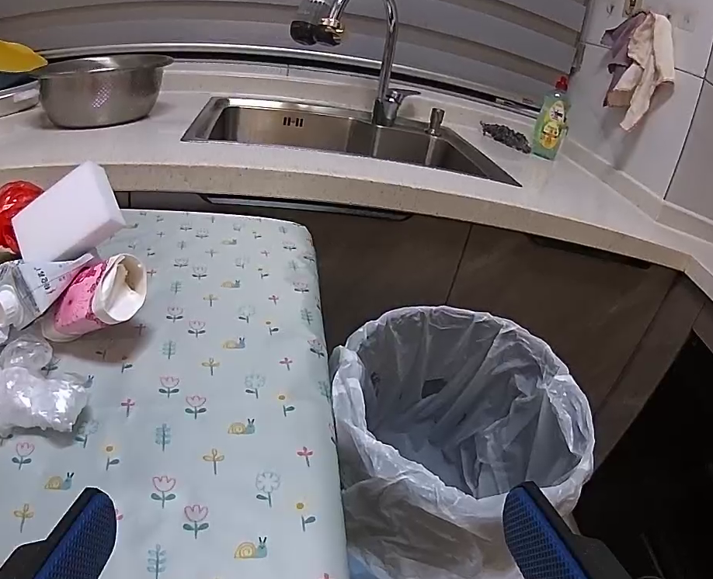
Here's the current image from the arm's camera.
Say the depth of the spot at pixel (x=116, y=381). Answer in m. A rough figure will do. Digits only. 0.34
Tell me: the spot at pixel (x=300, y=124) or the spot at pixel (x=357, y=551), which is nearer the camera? spot at pixel (x=357, y=551)
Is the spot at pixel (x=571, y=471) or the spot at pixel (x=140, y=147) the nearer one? spot at pixel (x=571, y=471)
